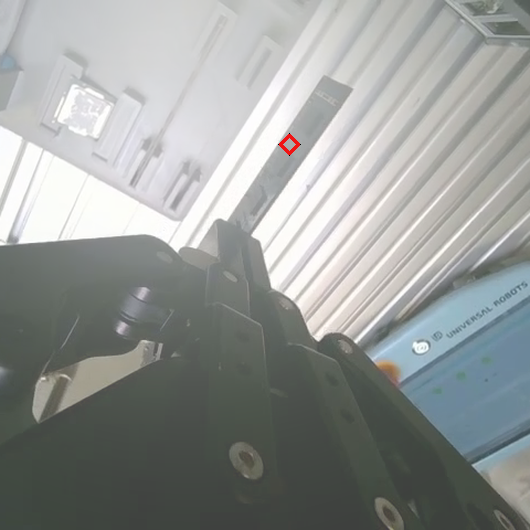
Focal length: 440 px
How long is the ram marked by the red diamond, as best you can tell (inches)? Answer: 2.2
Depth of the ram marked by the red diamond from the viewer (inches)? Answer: 5.7
